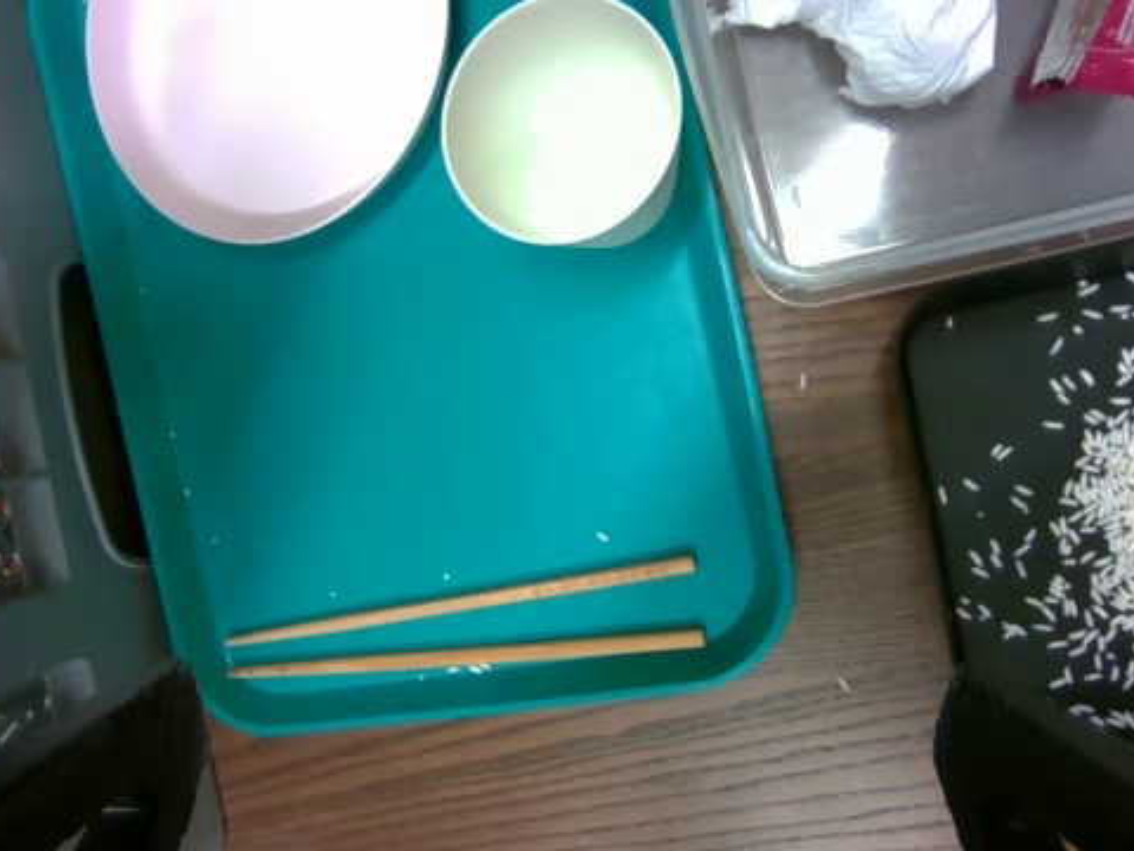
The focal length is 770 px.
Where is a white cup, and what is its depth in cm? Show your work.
Position in the image: (563, 119)
Edges: (442, 124), (681, 124)
Size in pixels = 681 - 442 = 239 px
Real size ~ 7.6 cm
Depth = focal length * real size / size in pixels = 770 * 7.6 / 239 = 24.5 cm
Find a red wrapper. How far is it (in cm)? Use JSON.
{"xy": [1097, 43], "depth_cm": 22.9}
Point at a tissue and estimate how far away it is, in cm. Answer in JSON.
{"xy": [884, 43], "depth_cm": 25.0}
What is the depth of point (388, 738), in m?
0.376
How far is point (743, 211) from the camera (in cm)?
29.6
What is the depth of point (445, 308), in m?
0.343
